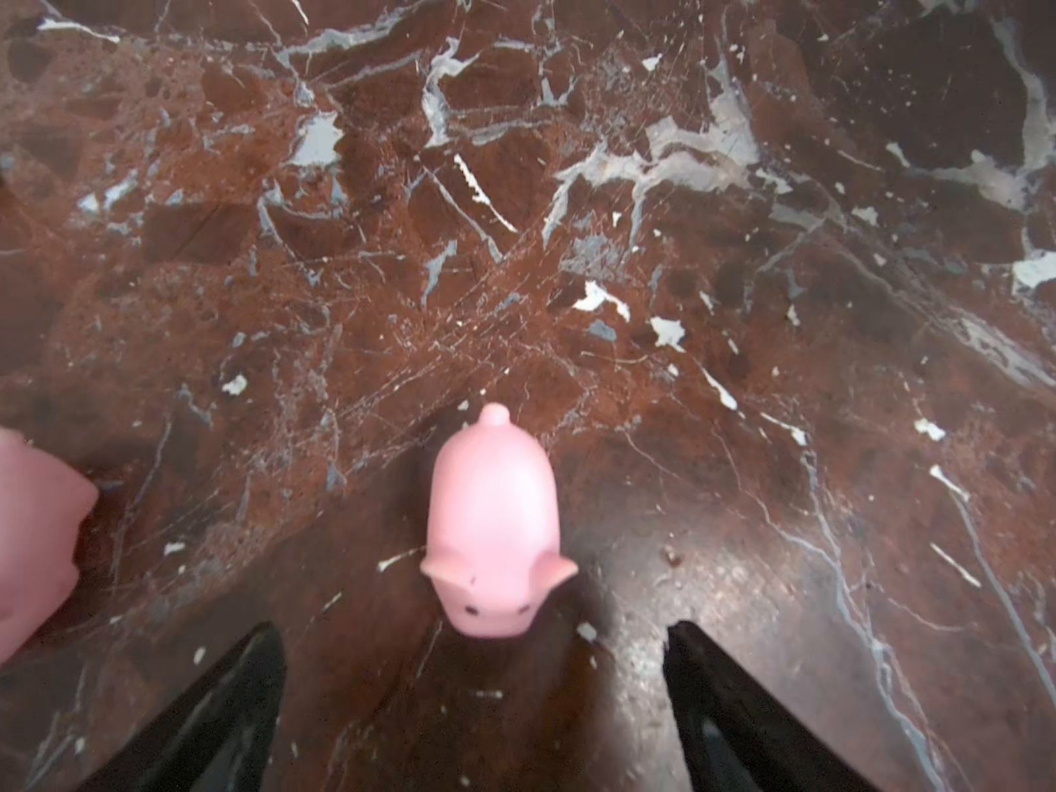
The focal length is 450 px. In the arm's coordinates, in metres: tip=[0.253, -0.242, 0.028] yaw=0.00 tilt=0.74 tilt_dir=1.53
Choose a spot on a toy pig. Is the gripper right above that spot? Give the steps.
Toy pig: at (492, 528)
Spot straight below the gripper: (471, 644)
Offset right in the picture ~ 0.005 m
Offset up in the picture ~ 0.023 m
Picture right, in the arm's axes = (cos(yaw), sin(yaw)) = (cos(0.00), sin(0.00)) = (1.000, 0.000)
Picture up, in the arm's axes = (-sin(yaw), cos(yaw)) = (0.000, 1.000)
Move = offset right * picture right + offset up * picture up = 0.005 * (1.000, 0.000) + 0.023 * (0.000, 1.000) = (0.005, 0.023) m
Goal = tip + move = (0.253, -0.242) + (0.005, 0.023) = (0.258, -0.219) m
Length of the move = sqrt(0.005**2 + 0.023**2) = 0.024 m
Lined up (within 0.02 m)? 0.024 >= 0.02, so no
